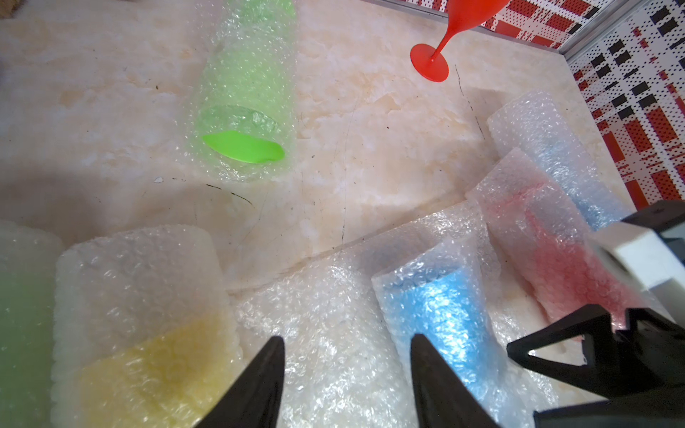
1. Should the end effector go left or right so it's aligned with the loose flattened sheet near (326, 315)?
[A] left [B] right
A
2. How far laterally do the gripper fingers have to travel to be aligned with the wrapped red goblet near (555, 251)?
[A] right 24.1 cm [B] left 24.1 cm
A
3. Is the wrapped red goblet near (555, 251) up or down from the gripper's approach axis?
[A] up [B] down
B
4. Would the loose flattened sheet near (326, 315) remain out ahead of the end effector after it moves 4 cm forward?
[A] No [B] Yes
B
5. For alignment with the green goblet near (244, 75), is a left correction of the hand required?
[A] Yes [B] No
A
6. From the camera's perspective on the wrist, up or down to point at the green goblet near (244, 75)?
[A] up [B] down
A
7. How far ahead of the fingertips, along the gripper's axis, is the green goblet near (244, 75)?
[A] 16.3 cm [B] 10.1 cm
A
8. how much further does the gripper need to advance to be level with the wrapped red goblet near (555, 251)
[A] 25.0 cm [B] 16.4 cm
B
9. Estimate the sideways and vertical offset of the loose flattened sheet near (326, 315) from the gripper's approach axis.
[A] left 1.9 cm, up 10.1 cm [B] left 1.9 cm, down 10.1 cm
B
